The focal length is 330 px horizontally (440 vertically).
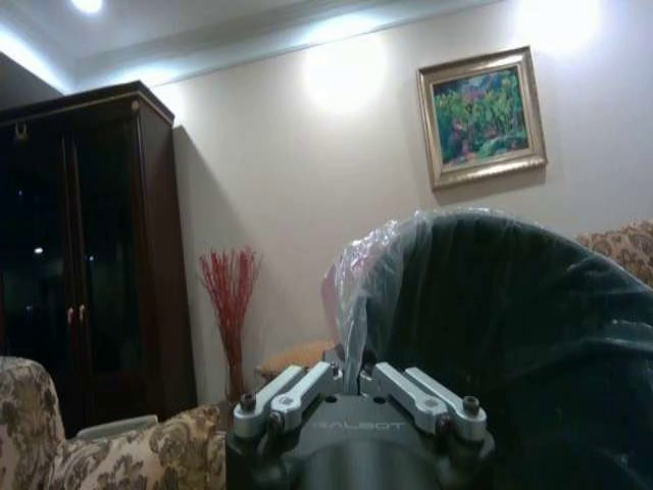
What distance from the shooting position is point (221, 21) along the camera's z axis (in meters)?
2.357

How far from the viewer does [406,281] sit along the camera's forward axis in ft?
0.827

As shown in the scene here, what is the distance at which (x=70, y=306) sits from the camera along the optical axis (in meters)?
1.905

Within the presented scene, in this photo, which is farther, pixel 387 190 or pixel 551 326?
pixel 387 190

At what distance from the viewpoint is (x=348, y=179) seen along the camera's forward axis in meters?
2.299

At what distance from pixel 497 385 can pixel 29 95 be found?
3098 millimetres

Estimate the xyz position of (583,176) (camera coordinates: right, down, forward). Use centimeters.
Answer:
(170.4, -35.9, 221.8)

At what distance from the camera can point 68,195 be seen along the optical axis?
1.957 m

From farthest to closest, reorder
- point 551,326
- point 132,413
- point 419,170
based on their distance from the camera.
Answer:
point 419,170, point 132,413, point 551,326

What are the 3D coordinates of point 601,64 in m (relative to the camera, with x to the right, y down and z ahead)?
(1.860, -0.938, 2.260)

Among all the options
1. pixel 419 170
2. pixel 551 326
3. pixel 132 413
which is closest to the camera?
pixel 551 326

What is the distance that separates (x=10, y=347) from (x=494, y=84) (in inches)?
129.65

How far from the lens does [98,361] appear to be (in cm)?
188.1

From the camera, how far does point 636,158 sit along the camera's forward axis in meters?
2.200

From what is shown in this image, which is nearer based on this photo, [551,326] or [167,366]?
[551,326]

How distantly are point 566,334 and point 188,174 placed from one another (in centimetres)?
248.7

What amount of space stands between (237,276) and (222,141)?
750 mm

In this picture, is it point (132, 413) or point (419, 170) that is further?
point (419, 170)

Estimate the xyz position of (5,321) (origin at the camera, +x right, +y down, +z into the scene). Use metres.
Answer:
(-1.932, 0.331, 1.944)

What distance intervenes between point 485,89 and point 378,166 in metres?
0.842

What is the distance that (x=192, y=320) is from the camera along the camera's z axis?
2289 mm

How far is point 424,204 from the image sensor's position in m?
2.114

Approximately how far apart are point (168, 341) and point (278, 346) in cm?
67.3
